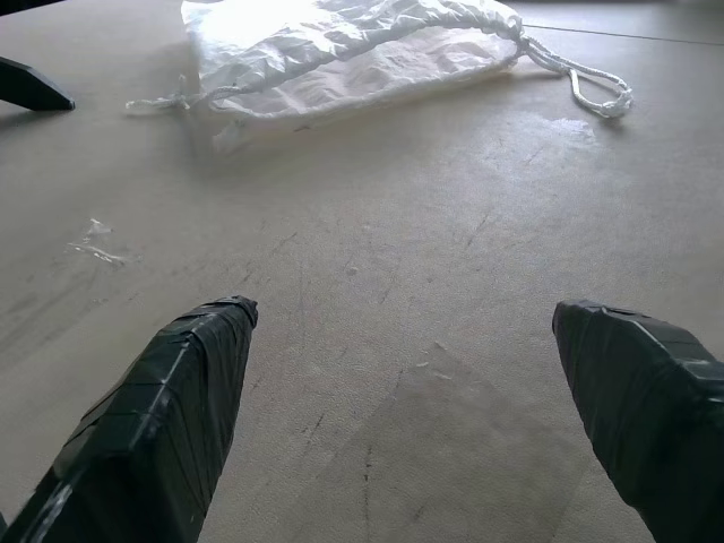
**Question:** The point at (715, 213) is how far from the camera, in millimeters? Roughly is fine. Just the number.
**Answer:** 169

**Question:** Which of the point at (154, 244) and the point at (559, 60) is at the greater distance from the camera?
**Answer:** point at (559, 60)

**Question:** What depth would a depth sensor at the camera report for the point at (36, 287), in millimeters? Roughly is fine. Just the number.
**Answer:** 180

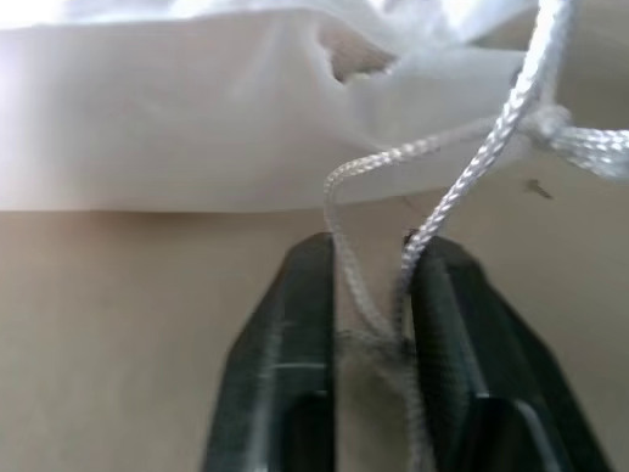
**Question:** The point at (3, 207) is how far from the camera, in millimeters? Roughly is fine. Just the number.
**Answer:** 105

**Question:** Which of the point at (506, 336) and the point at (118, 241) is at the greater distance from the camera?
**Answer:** point at (118, 241)

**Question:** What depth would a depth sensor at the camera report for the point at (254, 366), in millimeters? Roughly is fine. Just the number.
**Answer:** 65

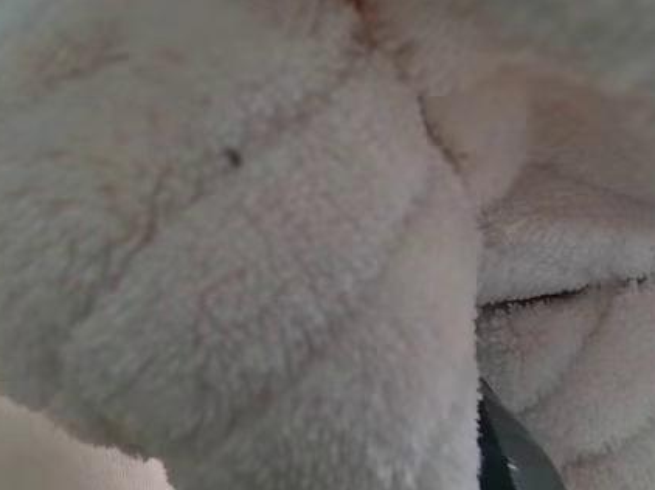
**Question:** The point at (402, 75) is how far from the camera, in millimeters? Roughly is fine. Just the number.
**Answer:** 59

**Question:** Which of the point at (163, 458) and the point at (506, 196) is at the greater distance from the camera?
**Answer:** point at (506, 196)

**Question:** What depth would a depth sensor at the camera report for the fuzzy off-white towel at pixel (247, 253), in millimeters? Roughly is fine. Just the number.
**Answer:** 51

